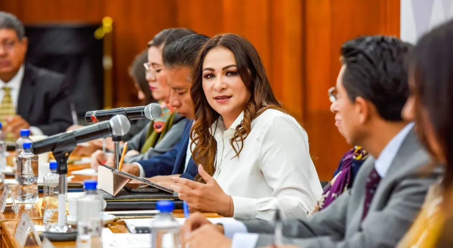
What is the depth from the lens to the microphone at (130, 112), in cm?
448.8
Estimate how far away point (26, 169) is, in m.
5.324
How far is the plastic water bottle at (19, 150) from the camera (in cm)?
591.0
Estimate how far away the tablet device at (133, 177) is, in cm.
448.4
